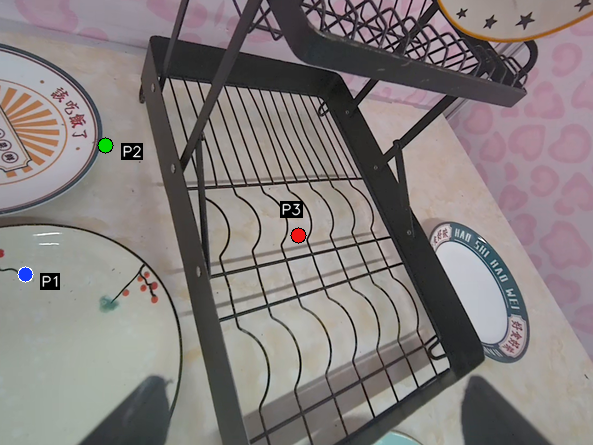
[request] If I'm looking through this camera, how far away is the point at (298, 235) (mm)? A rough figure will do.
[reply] About 431 mm from the camera.
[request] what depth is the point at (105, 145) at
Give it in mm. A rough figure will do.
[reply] Roughly 370 mm.
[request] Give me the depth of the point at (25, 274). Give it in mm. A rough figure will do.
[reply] It's about 283 mm away.
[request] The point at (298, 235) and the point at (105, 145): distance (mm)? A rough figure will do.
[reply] roughly 225 mm
